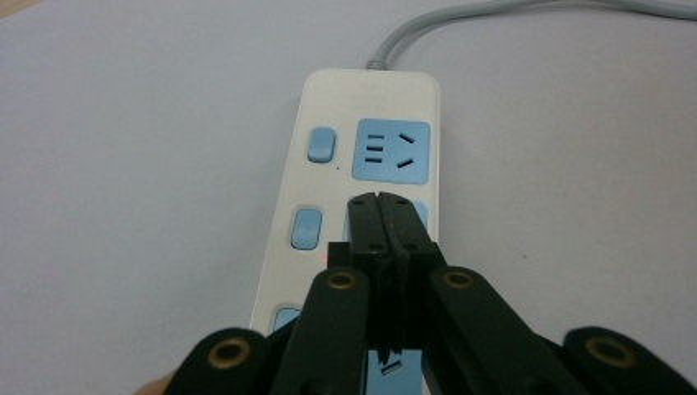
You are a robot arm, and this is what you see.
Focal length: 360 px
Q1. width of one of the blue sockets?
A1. 3.4cm

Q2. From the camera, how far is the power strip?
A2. 16.1cm

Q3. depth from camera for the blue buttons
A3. 16.8cm

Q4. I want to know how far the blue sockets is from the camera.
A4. 16.5cm

